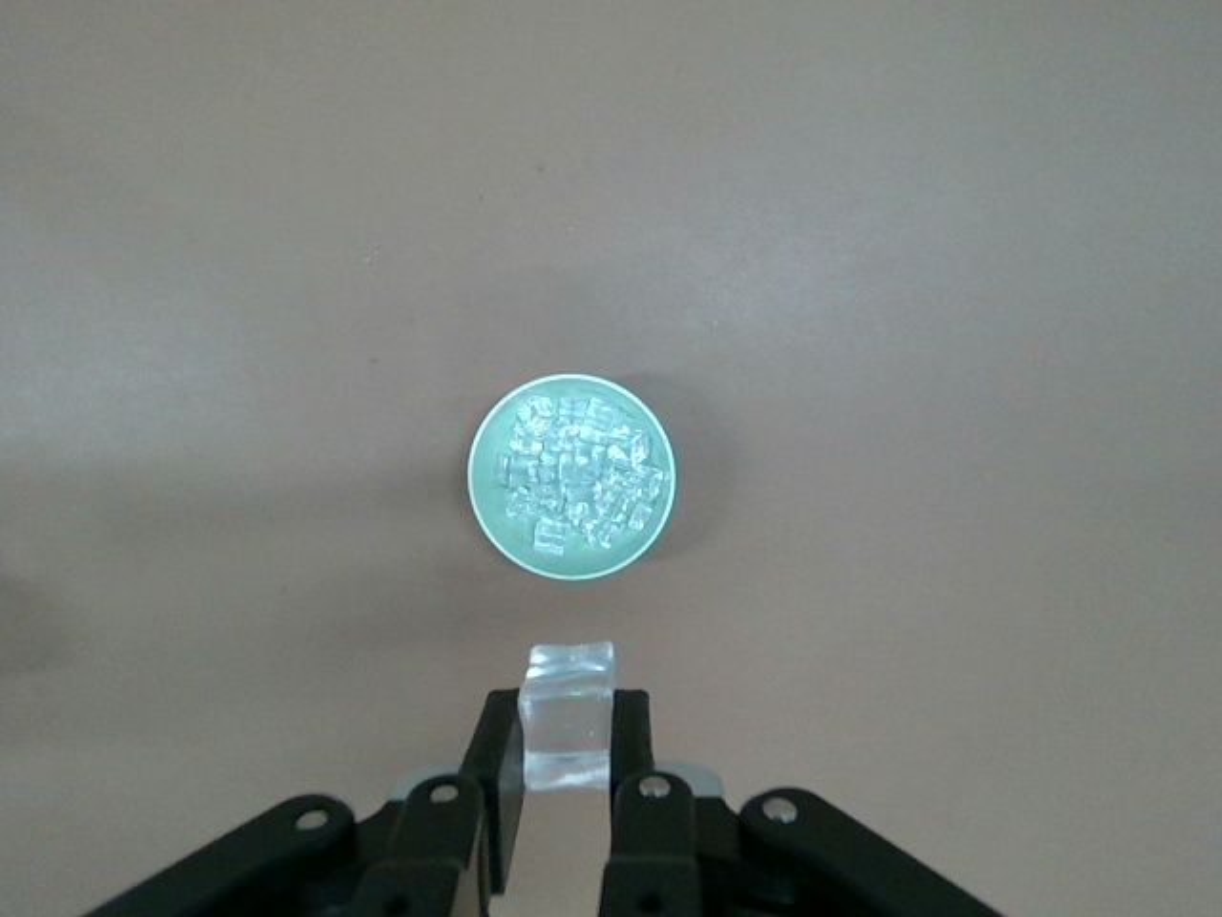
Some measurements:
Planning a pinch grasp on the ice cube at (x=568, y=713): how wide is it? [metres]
It's about 0.018 m across.
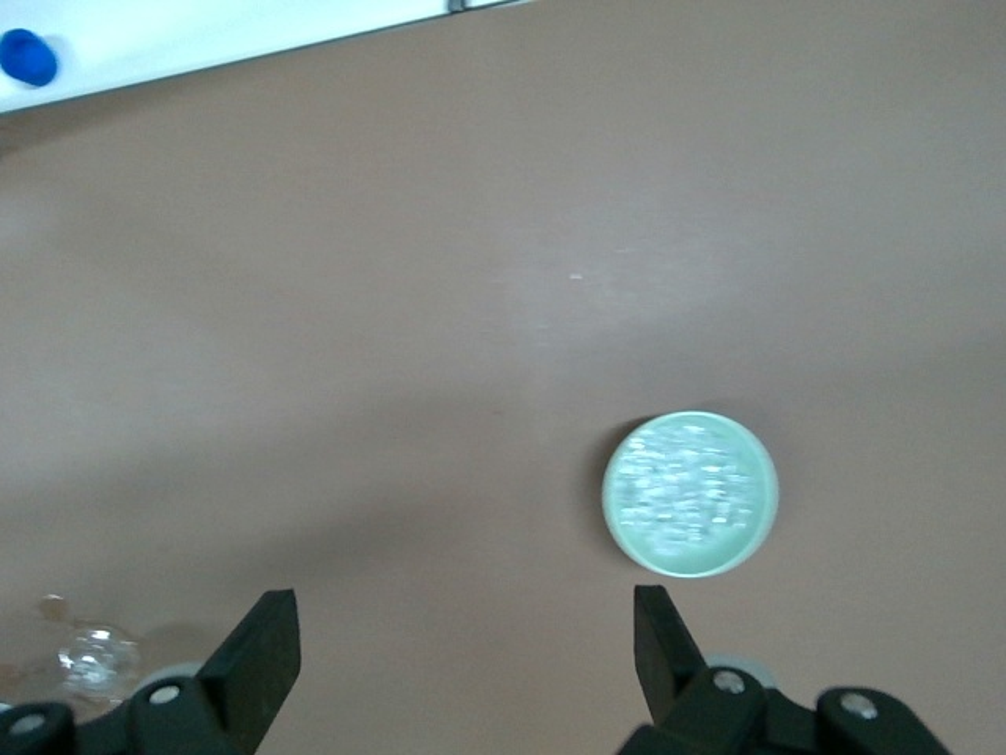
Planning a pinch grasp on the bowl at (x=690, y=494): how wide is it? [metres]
It's about 0.142 m across.
